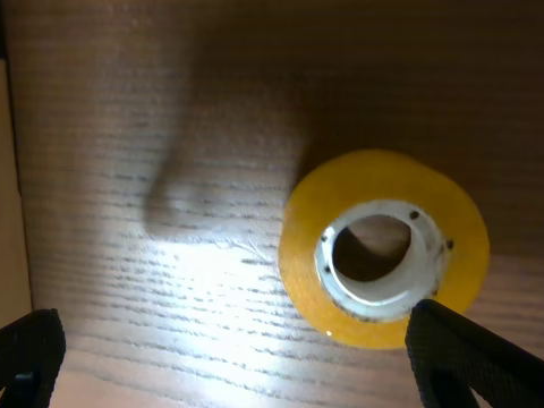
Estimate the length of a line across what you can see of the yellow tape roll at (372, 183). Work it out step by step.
Real size ≈ 5.3 cm
Edge pixels: (290, 297), (466, 194)
Apparent size = √((466 - 290)² + (297 - 194)²) = 204 px
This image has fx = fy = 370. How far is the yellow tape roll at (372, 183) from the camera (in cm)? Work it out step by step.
Distance from the camera = focal length × real size / apparent size = 370 × 5.3 / 204 = 9.6 cm
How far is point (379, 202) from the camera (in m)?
0.094
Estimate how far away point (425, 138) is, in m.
0.105
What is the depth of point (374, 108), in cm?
10.4
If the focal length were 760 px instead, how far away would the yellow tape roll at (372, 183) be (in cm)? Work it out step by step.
Distance from the camera = focal length × real size / apparent size = 760 × 5.3 / 204 = 19.7 cm
